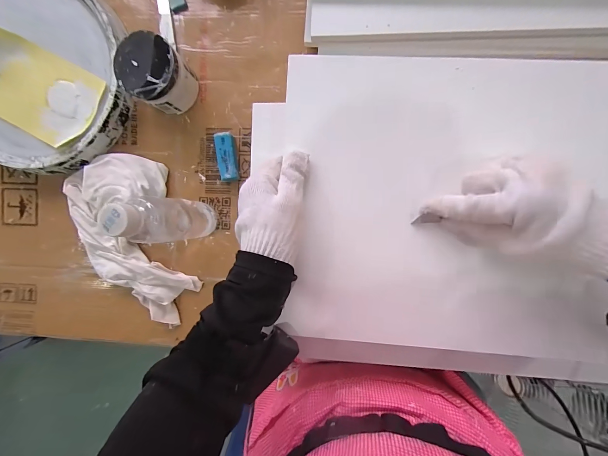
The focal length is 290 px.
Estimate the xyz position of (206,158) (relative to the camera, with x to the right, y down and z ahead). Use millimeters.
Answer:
(-151, -108, 445)

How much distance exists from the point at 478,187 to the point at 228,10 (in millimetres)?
427

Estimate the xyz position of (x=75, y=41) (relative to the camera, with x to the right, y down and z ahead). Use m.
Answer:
(-0.321, -0.263, 0.405)

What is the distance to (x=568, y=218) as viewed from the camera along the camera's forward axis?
0.693 ft

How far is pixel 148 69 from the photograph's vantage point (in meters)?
0.366

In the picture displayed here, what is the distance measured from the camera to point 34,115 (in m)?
0.431

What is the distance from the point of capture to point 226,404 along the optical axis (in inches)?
9.57

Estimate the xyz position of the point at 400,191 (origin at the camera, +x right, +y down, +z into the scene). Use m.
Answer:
(0.098, -0.037, 0.293)

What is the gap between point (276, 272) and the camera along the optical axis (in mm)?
251

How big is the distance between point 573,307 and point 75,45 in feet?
2.261

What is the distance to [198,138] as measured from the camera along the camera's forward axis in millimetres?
442

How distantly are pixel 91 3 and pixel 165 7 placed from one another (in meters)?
0.095

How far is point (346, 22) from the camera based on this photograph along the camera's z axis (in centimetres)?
36.9

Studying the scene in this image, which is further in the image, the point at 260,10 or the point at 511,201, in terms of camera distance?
the point at 260,10

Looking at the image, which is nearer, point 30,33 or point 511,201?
point 511,201

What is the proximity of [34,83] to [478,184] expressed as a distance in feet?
1.974

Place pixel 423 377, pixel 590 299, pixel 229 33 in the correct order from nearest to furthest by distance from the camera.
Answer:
pixel 590 299 < pixel 423 377 < pixel 229 33

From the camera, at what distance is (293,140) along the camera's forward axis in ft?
0.957

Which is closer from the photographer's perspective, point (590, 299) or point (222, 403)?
point (222, 403)

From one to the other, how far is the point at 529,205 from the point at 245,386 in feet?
0.909

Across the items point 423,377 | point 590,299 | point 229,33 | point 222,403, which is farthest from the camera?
point 229,33

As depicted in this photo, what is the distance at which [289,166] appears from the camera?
0.916ft

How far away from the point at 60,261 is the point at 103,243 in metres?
0.186
